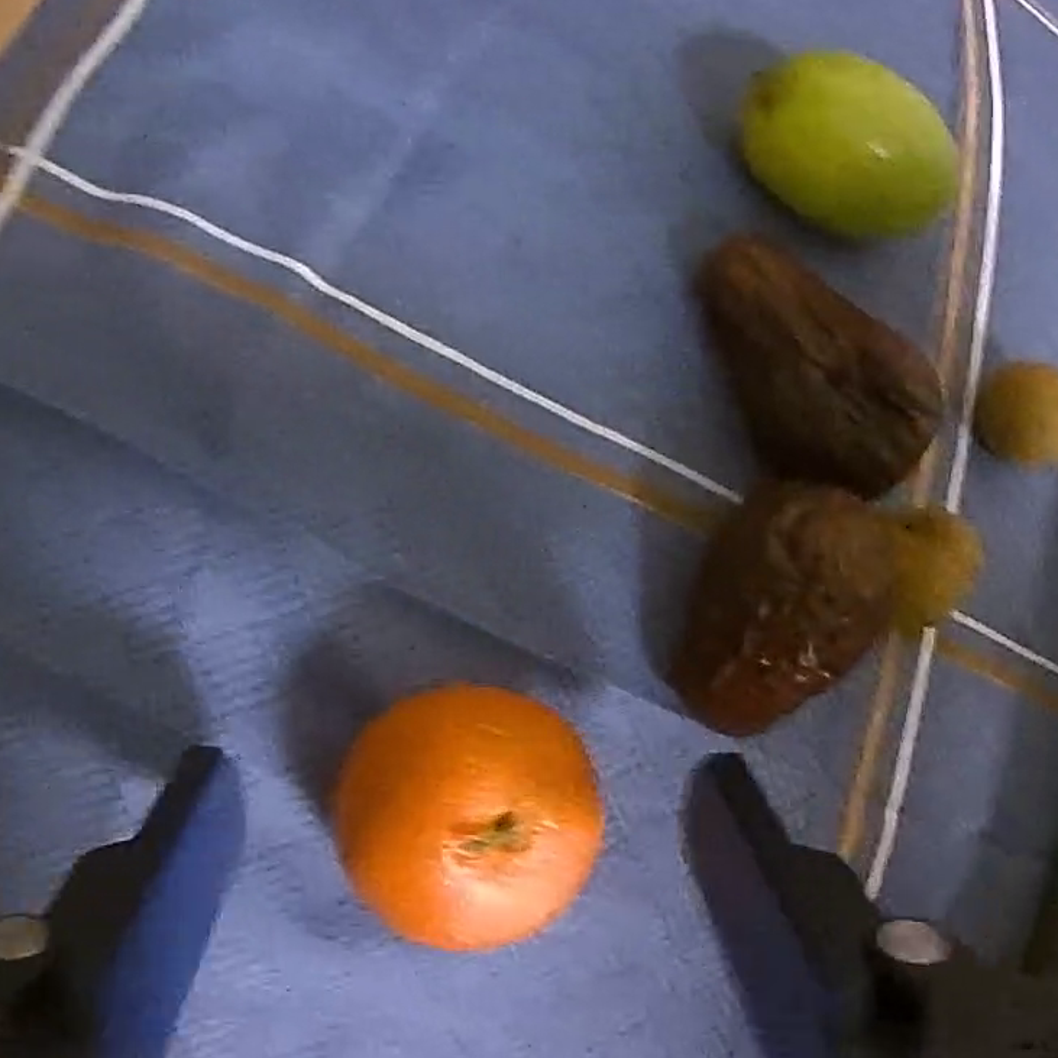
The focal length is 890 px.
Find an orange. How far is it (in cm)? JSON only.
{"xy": [469, 817], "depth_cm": 11.0}
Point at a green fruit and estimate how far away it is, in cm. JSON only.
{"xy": [850, 144], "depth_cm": 14.9}
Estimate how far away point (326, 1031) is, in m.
0.126
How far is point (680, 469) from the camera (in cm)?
15.7
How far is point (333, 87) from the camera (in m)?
0.154
